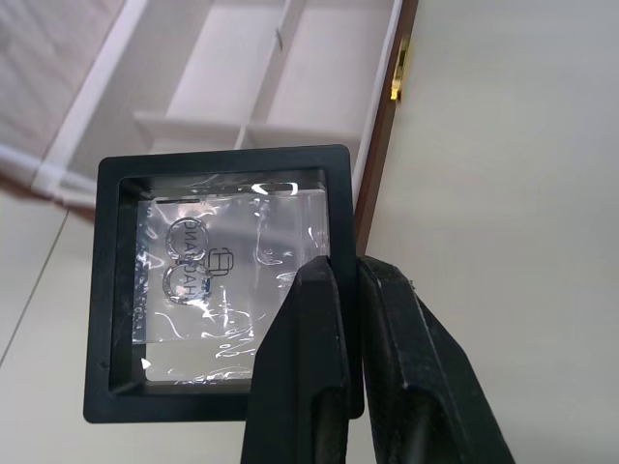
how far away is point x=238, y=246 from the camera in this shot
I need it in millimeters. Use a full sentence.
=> The distance between the lens and point x=238, y=246 is 107 mm.
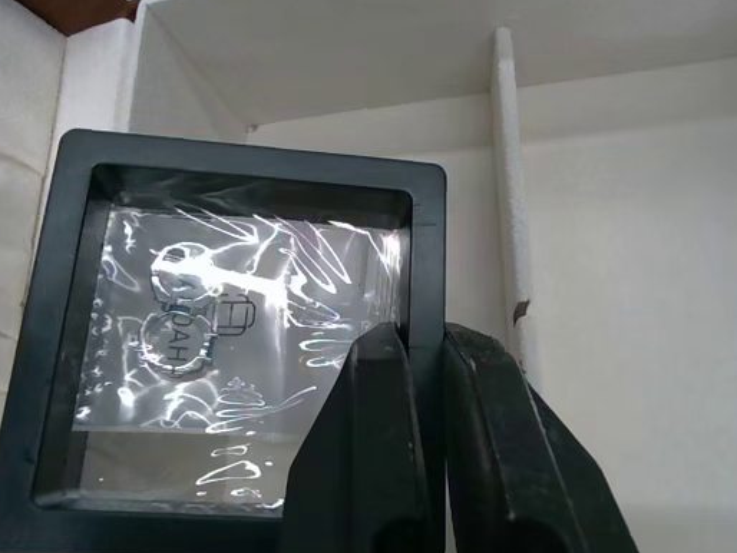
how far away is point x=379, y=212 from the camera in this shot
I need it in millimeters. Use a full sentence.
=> The distance between the lens and point x=379, y=212 is 106 mm.
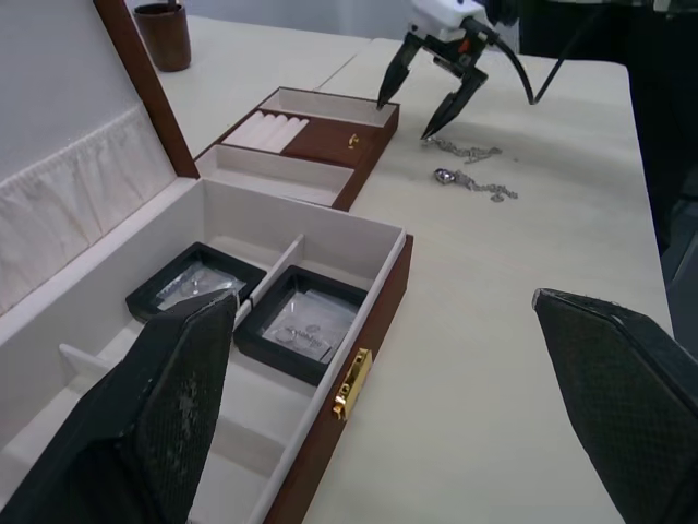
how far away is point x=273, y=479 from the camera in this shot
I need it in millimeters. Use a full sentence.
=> The distance between the lens and point x=273, y=479 is 167 mm.
